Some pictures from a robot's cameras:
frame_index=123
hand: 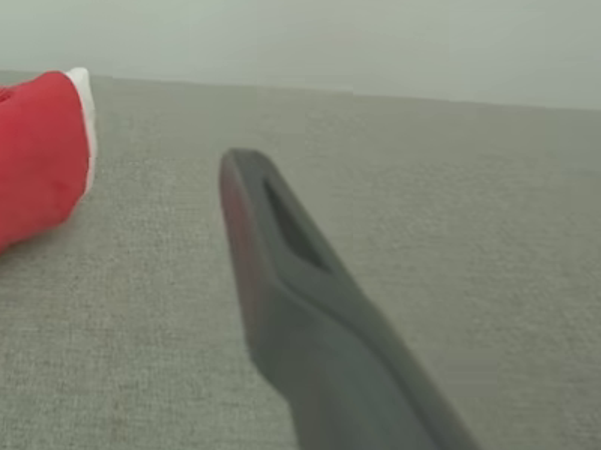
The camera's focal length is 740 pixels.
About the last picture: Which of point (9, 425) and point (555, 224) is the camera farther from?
Point (555, 224)

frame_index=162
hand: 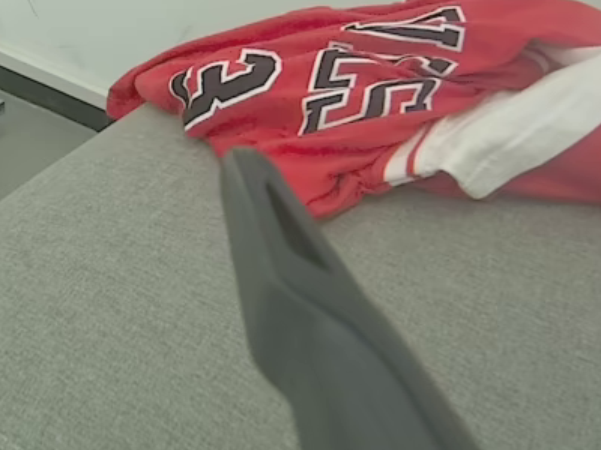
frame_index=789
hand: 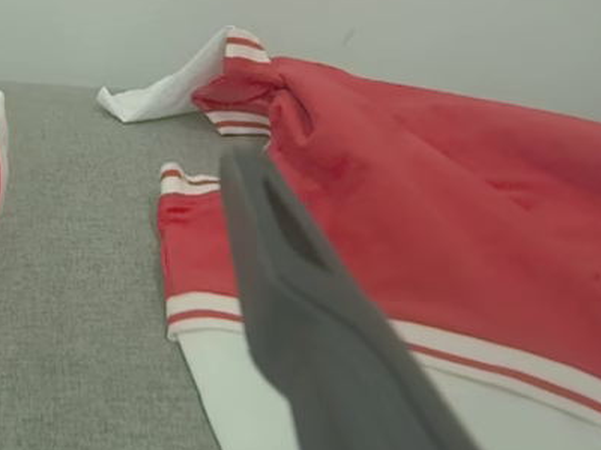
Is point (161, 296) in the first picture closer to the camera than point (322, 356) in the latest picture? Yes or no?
No

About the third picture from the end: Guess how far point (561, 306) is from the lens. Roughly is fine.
Around 34 centimeters

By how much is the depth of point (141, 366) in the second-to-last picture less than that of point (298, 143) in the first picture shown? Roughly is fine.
15 centimeters

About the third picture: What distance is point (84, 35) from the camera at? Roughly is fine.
Around 60 centimeters

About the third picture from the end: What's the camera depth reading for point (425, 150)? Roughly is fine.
Around 45 centimeters

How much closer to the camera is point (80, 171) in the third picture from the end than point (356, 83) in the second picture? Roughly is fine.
8 centimeters

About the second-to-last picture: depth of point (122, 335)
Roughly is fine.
Around 29 centimeters

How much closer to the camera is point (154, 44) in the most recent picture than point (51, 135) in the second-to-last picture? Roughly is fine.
35 centimeters

